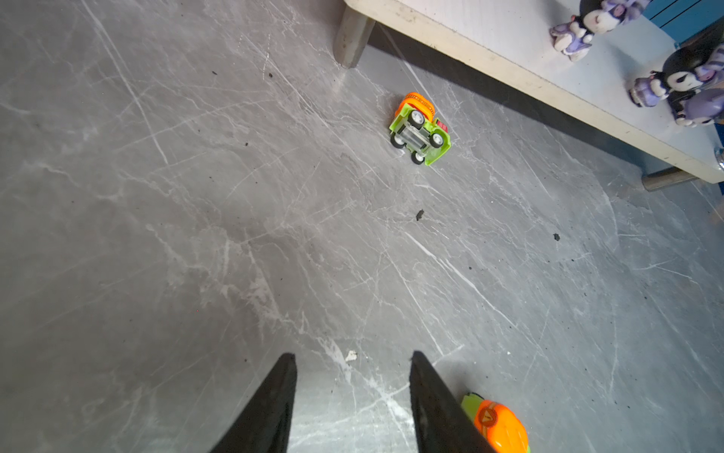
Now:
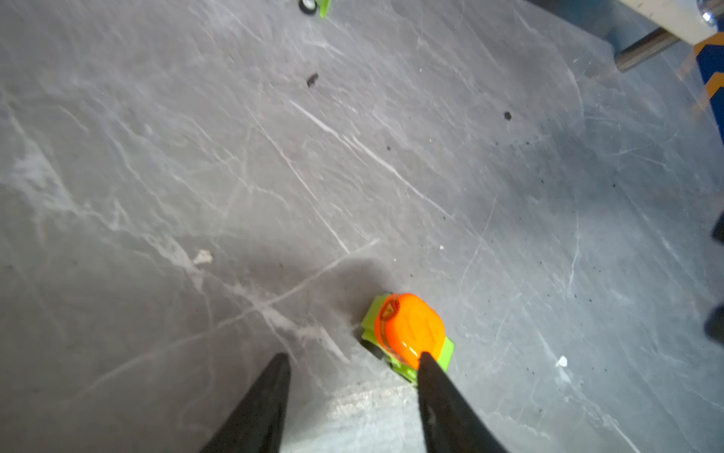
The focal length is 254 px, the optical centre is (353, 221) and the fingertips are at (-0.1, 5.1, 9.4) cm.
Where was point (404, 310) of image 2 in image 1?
[501, 421]
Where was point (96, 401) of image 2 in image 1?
out of view
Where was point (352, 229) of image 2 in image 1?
[446, 336]
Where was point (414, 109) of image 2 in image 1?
[488, 234]
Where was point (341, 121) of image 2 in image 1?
[438, 247]
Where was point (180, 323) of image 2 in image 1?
[337, 408]
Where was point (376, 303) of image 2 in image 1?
[468, 404]
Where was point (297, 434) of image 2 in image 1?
out of view
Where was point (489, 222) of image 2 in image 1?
[544, 331]
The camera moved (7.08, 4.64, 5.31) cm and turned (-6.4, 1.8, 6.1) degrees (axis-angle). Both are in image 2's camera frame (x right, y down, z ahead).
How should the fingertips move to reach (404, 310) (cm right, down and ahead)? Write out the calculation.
Same point in image 1: (501, 421)
Lens distortion: small
Corrected for the turn = (501, 421) rotated by (6.4, -1.8, -6.1) degrees = (497, 361)
Shift in x = 497 - 404 = 93 px
Pixels from centre = 497 - 353 = 144 px
Depth = (focal length * move right - pixels from centre * move ahead) / shift = (254 * 7.08 - 144 * 5.31) / 93 = (1798.32 - 764.64) / 93 = 1033.68 / 93 = 11.1 cm
Right of the camera ~ 2.2 cm
Down from the camera ~ 3.7 cm
From the fingertips = (right, down, depth) - fingertips = (2.2, 3.7, 11.1) - (-0.1, 5.1, 9.4) = (2.3, -1.4, 1.7) cm
Between the fingers? no
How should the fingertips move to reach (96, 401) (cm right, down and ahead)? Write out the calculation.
Same point in image 1: out of view, so can't triangulate
Depth ~ 9.6 cm
Right of the camera ~ -9.8 cm
Down from the camera ~ 6.4 cm
From the fingertips = (right, down, depth) - fingertips = (-9.8, 6.4, 9.6) - (-0.1, 5.1, 9.4) = (-9.7, 1.3, 0.2) cm
Between the fingers? no
